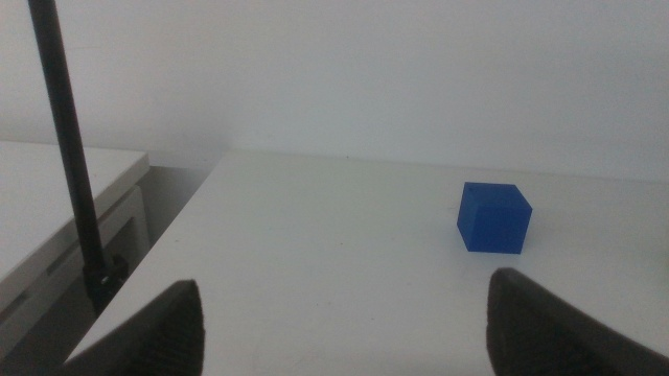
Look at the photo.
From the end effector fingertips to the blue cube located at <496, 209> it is 35.1 centimeters.
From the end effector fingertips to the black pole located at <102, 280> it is 44.5 centimeters.
